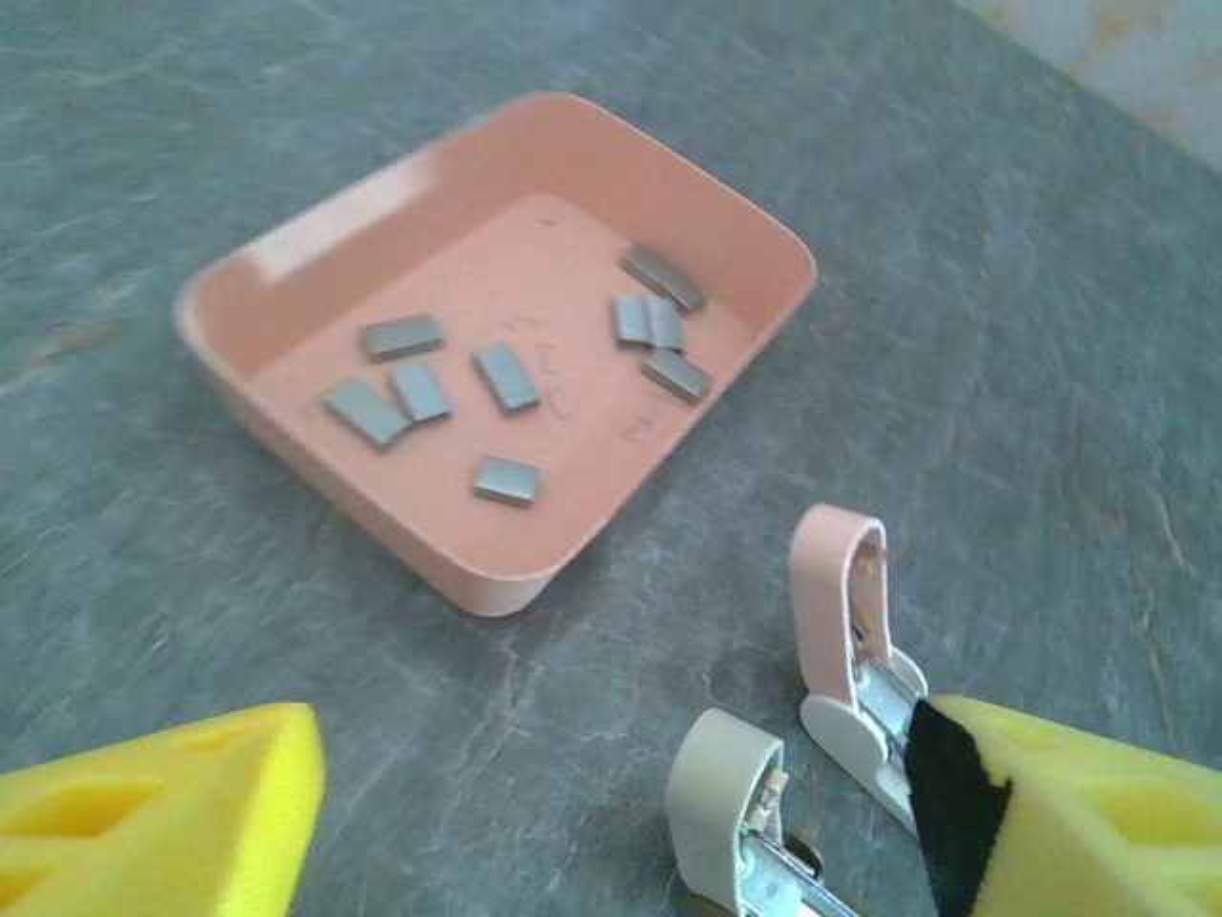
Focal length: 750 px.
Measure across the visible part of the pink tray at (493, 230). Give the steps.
Actual span ≈ 13.5 cm
Opposite edges: (354, 185), (664, 458)
Span in pixels = √((664 − 354)² + (458 − 185)²) = 413 px
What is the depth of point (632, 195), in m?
0.304
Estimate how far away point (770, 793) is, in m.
0.158
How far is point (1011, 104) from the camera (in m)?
0.472
